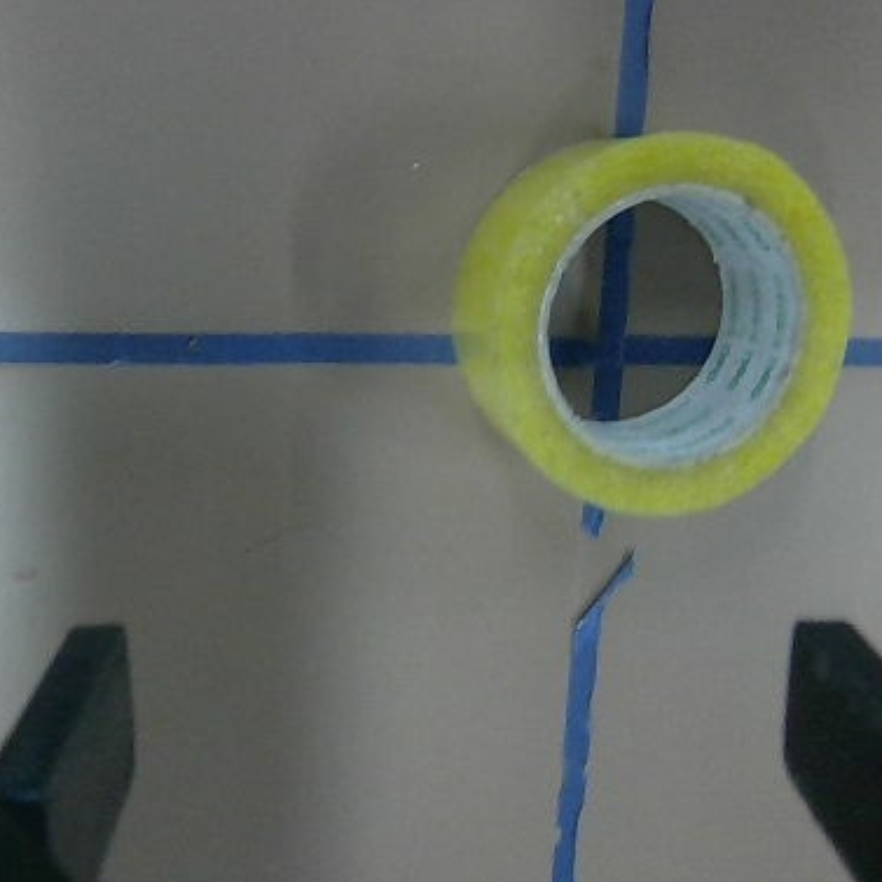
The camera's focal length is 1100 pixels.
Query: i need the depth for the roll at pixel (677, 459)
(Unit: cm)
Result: 32.5
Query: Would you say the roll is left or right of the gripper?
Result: right
